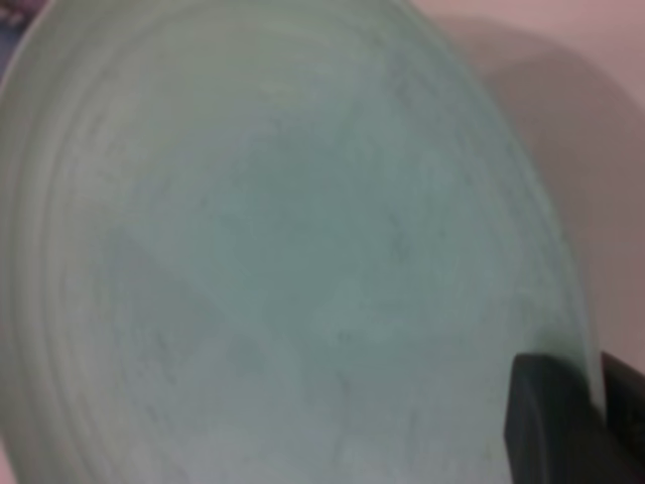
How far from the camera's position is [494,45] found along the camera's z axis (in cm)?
19.3

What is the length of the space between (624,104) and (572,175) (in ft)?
0.075

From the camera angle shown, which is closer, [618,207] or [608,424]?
[608,424]

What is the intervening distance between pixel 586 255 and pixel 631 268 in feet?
0.039

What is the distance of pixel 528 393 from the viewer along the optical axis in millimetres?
108

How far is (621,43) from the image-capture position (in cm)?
16.9

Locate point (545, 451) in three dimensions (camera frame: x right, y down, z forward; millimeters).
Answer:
(34, 30, 91)

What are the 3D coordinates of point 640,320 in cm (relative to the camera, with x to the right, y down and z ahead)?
(8.6, 1.9, 16.4)

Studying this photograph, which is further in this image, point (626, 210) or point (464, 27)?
point (464, 27)

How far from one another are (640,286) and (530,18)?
0.085 m

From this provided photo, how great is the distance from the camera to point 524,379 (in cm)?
11.3

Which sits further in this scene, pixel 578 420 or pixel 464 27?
pixel 464 27

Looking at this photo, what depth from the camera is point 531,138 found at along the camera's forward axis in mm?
184

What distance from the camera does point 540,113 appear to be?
183 millimetres

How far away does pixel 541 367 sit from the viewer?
4.55 inches

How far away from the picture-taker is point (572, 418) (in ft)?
0.322

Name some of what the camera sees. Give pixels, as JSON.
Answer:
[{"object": "plate", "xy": [293, 262]}]
